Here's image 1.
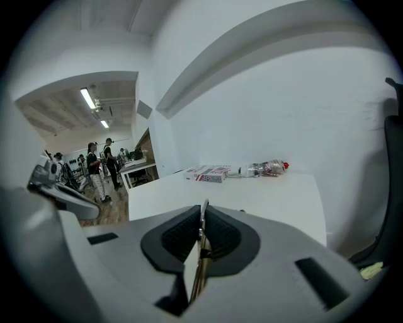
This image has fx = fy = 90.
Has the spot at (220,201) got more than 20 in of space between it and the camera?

no

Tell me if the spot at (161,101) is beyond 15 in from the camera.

yes

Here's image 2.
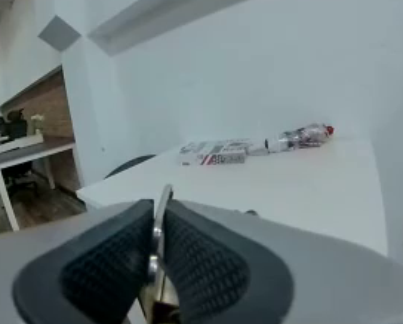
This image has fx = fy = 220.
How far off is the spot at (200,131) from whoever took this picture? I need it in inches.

~42.6 in

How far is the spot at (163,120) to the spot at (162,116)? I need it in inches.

~1.0 in

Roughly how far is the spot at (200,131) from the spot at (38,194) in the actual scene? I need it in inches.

~102.7 in

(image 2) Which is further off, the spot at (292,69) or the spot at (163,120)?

the spot at (163,120)

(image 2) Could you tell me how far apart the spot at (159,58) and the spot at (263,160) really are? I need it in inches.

~28.8 in

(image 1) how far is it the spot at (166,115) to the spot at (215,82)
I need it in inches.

~31.9 in

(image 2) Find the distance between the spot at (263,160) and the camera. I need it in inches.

~29.4 in

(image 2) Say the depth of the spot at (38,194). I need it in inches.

~99.0 in

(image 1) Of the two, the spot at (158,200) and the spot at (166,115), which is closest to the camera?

the spot at (158,200)

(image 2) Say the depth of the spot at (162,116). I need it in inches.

~46.6 in

